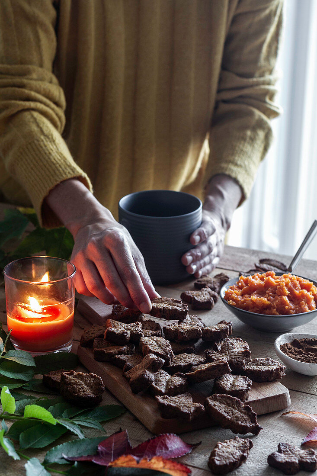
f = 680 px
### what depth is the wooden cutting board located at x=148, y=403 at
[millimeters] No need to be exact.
626

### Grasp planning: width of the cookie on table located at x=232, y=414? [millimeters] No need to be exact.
28

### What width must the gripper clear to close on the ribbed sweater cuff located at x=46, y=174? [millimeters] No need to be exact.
115

